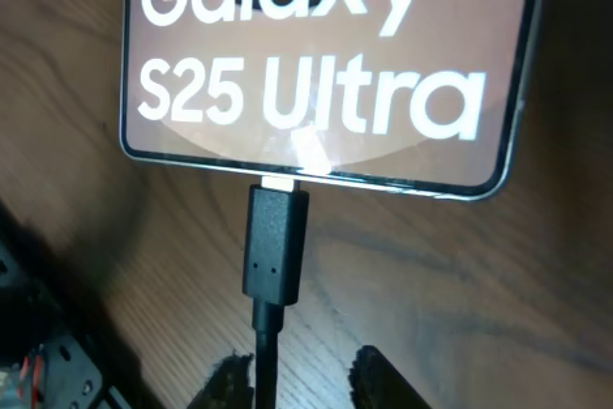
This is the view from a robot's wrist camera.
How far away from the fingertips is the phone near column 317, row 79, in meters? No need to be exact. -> 0.07 m, roughly.
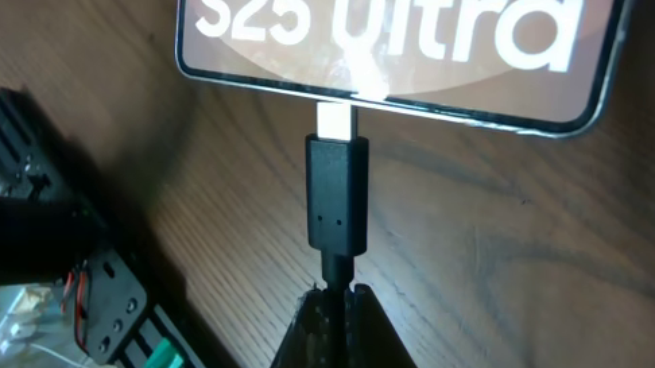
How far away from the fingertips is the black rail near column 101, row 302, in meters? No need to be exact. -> 0.28 m, roughly.
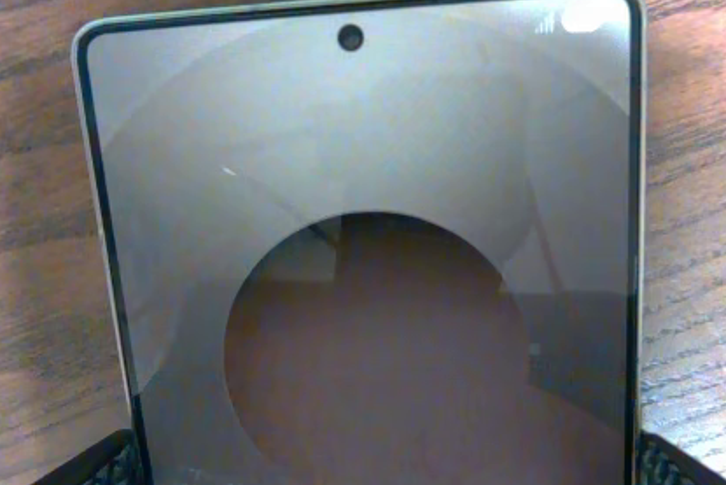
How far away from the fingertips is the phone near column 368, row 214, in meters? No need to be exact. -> 0.04 m, roughly.
